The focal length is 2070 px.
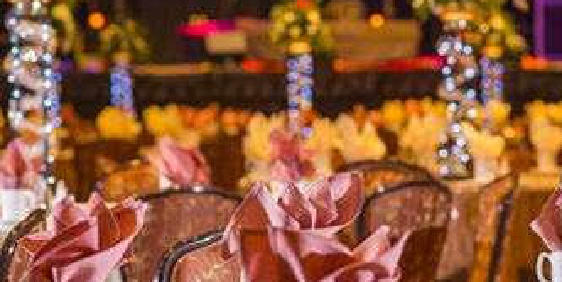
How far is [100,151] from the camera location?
434 inches

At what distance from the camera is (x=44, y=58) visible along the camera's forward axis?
323 inches

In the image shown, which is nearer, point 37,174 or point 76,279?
point 76,279

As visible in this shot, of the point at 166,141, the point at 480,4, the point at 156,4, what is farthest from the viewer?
the point at 156,4

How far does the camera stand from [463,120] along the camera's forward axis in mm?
9513

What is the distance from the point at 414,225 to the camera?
6.48 m

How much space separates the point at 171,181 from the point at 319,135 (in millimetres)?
2048

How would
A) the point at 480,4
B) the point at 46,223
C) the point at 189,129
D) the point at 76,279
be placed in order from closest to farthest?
the point at 76,279, the point at 46,223, the point at 480,4, the point at 189,129

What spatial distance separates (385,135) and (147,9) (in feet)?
35.9

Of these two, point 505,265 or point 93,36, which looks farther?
point 93,36

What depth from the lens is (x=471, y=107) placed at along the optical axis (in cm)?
954

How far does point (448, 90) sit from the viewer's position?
950cm

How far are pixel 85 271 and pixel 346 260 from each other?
530 millimetres

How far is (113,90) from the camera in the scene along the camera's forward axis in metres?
15.4

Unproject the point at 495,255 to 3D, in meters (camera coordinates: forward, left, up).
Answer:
(7.07, -0.73, -0.39)

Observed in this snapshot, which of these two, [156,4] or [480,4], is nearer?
[480,4]

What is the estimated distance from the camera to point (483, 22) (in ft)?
32.0

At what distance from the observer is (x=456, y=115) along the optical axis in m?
9.49

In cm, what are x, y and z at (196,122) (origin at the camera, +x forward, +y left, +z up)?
(1305, 53, 12)

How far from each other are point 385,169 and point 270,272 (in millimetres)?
4662

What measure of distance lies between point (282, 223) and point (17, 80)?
188 inches

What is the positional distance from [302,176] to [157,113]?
494 centimetres

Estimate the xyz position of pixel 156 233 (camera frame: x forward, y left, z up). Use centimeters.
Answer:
(613, 37, -27)
